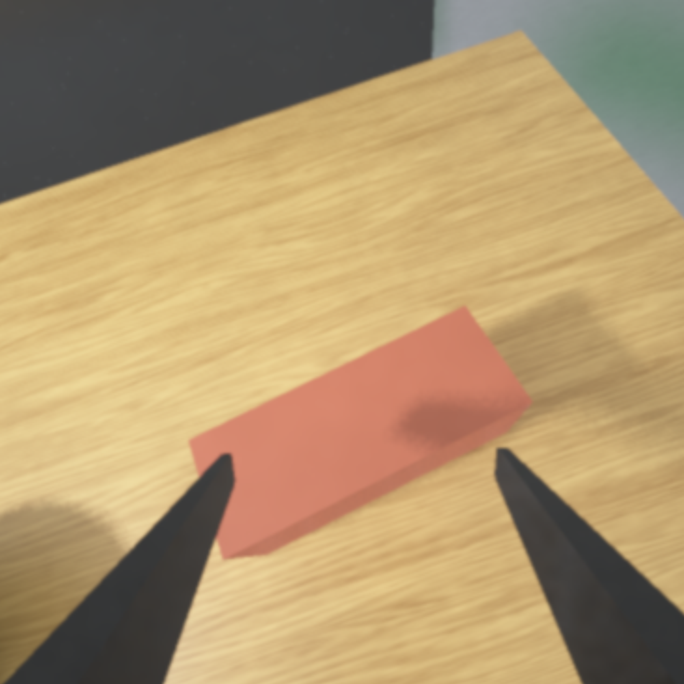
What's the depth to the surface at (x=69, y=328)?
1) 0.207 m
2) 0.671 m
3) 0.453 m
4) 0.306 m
4) 0.306 m
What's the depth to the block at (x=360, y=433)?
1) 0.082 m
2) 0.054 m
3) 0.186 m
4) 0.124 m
3) 0.186 m
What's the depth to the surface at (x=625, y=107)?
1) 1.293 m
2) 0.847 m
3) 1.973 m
1) 1.293 m
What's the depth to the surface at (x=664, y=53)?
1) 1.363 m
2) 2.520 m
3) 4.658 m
1) 1.363 m
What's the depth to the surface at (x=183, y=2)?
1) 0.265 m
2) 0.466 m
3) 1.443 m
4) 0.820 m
2) 0.466 m
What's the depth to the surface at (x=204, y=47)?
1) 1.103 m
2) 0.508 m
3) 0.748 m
2) 0.508 m
